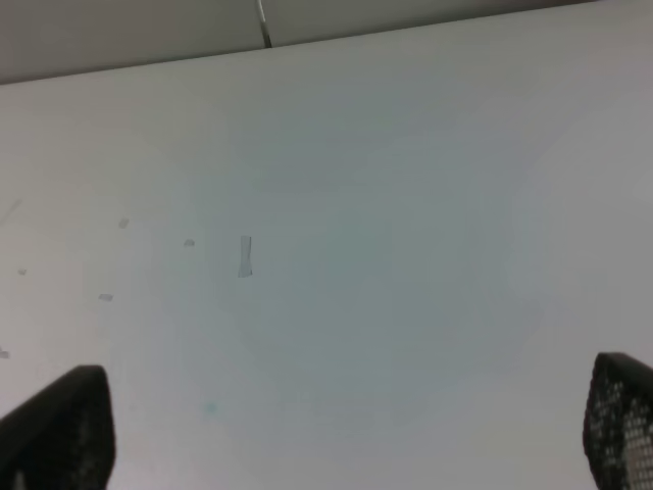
I'd like the distance from the camera to the spot at (x=299, y=162). (in centimetres) Digits only. -> 54.9
What distance is there between the spot at (x=174, y=84) and the spot at (x=234, y=88)? (in centimetres) Digits only. -> 6.5
How far from the camera would you say the spot at (x=584, y=49) is? (in centimetres) Digits only. -> 60.2
How far off is the spot at (x=174, y=84) from whoever took this picture? (in centimetres) Digits only. -> 64.3
